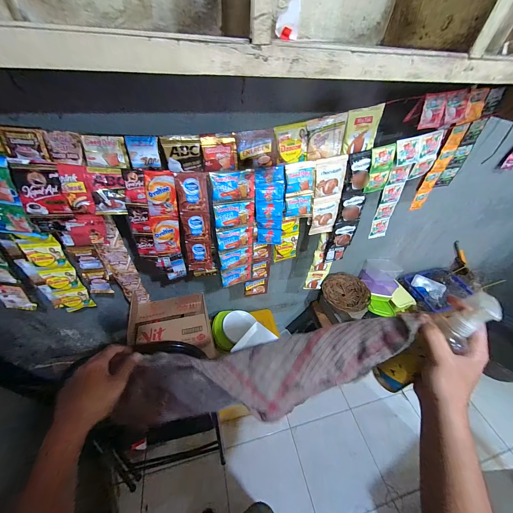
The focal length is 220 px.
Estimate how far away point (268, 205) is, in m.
0.653
